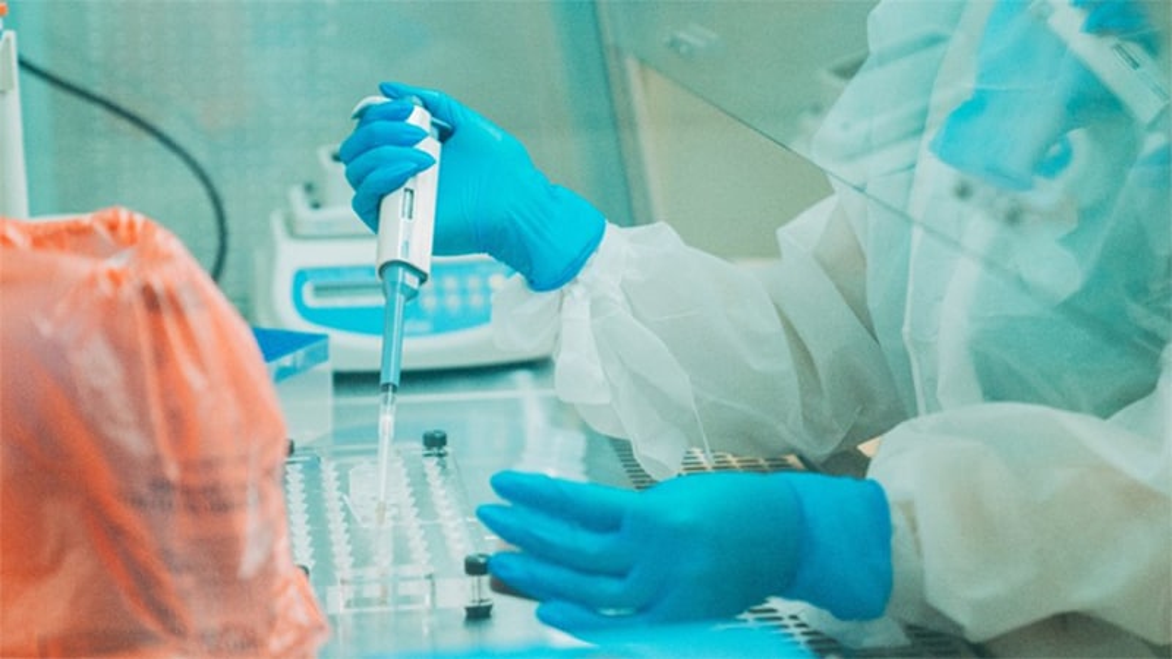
Q: What is the true length of the blue nitrile glove at (692, 545), not its size in pixels?
A: Around 0.20m
Q: The blue control panel — depth?
A: Around 1.59m
Q: From the image, estimate how long the blue control panel really is.
A: Around 0.16m
